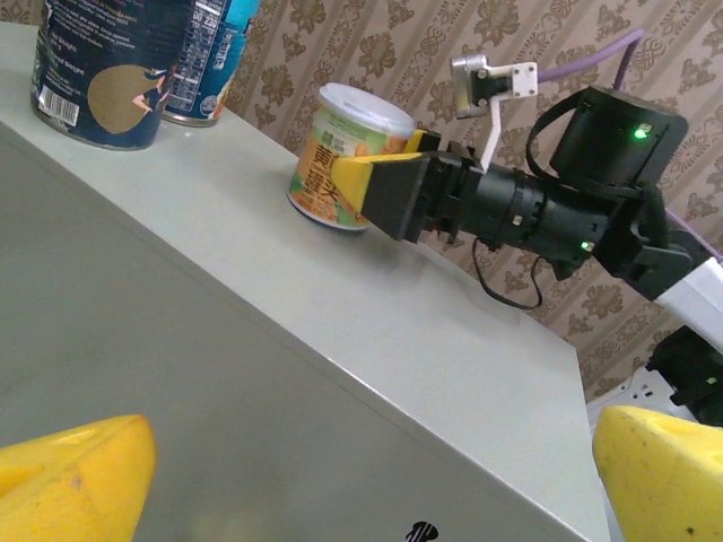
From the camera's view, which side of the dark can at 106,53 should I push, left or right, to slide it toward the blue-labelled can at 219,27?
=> left
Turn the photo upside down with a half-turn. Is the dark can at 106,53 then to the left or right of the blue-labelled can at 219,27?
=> right
